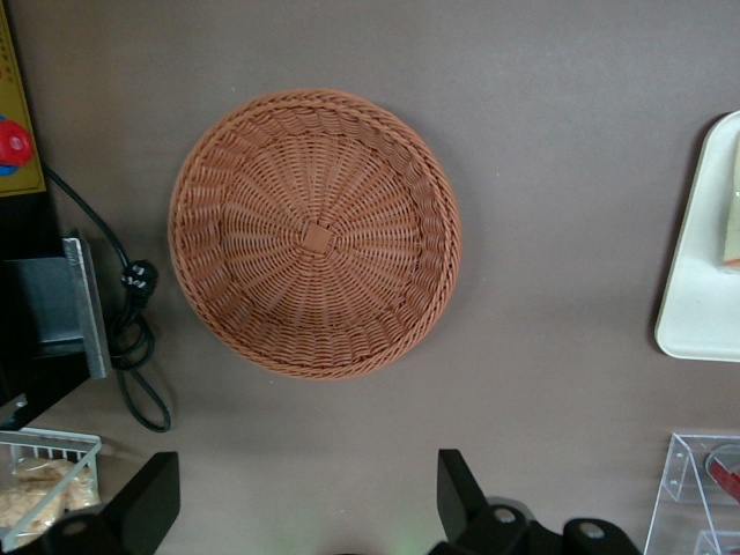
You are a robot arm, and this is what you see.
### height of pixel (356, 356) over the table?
Around 44 mm

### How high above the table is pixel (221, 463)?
Around 0 mm

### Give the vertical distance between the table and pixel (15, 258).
Around 86 mm

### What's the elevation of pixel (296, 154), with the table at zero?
Around 16 mm

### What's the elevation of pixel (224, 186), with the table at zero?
Around 30 mm

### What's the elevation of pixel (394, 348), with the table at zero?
Around 50 mm

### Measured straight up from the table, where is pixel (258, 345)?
Around 52 mm

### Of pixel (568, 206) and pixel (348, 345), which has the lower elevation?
Pixel (568, 206)

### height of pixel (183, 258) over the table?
Around 62 mm

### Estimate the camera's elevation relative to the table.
Around 483 mm

